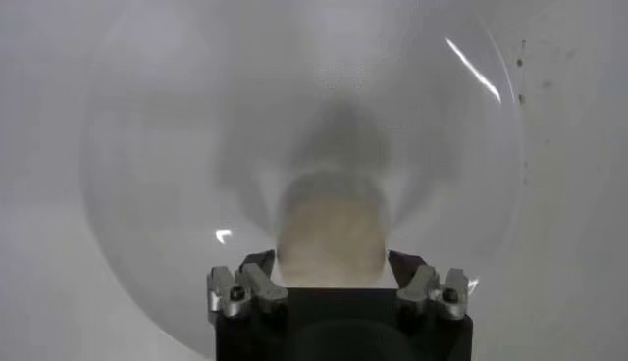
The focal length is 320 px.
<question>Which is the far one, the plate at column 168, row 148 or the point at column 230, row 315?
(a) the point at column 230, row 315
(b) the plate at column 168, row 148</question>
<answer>b</answer>
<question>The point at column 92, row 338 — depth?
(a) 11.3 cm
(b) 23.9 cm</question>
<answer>b</answer>
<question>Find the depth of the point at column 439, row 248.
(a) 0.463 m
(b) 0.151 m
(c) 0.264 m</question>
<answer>c</answer>
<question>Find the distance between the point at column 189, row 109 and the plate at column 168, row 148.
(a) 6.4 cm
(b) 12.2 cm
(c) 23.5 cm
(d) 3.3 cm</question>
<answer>d</answer>
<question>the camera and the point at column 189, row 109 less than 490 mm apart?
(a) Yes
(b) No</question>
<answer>a</answer>
